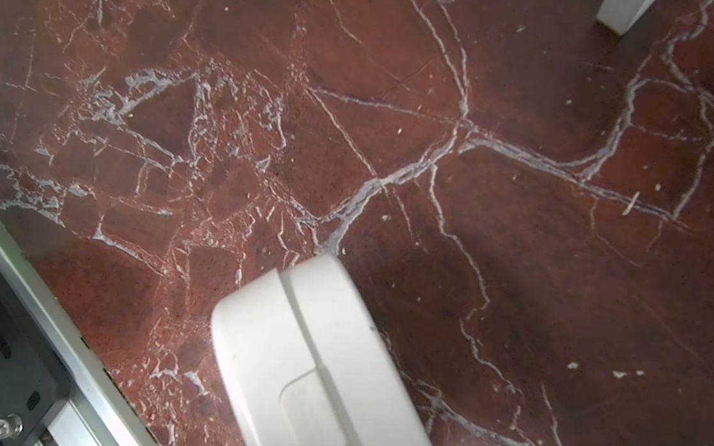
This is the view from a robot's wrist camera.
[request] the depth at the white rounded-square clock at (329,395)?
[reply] Approximately 9.6 centimeters.
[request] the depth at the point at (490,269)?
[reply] Approximately 18.0 centimeters.
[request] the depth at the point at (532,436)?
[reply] Approximately 16.6 centimeters.
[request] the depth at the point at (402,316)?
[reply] Approximately 18.4 centimeters.
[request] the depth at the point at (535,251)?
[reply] Approximately 17.7 centimeters.
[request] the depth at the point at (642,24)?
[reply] Approximately 18.3 centimeters.
